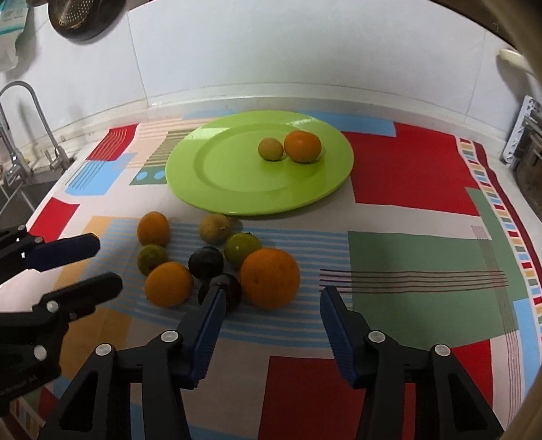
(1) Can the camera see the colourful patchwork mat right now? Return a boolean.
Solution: True
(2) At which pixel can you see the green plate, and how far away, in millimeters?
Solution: column 223, row 179, 249 mm
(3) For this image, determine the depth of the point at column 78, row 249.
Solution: Around 116 mm
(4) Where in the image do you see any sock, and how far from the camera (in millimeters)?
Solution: Not in the image
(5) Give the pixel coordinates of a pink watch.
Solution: Not in this picture
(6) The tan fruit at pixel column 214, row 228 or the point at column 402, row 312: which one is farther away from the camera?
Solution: The tan fruit at pixel column 214, row 228
